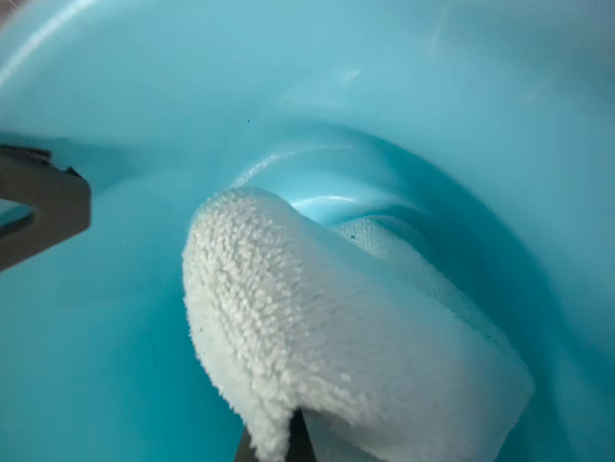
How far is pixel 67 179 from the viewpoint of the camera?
0.304ft

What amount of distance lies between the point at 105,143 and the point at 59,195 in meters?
0.021

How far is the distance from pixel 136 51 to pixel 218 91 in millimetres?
24

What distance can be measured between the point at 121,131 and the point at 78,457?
113 mm

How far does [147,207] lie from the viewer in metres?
0.134

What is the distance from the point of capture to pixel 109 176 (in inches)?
4.48

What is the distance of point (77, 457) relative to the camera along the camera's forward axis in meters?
0.124

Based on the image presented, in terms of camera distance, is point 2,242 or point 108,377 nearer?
point 2,242

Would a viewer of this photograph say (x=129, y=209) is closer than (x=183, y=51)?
No

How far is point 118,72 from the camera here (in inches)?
3.58

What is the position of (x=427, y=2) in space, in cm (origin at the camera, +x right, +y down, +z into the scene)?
(2.0, -3.6, 6.5)

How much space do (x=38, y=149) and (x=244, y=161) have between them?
7.0 centimetres

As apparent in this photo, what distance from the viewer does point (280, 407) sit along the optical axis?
7.9cm

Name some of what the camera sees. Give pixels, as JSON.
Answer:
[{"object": "cloth", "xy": [319, 320]}]

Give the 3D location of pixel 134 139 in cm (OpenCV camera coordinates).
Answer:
(-5.4, -2.7, 10.9)

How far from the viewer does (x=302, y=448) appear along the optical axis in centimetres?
7.3

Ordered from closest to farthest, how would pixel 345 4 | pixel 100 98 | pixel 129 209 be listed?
pixel 345 4 → pixel 100 98 → pixel 129 209

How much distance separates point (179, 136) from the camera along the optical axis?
0.387ft
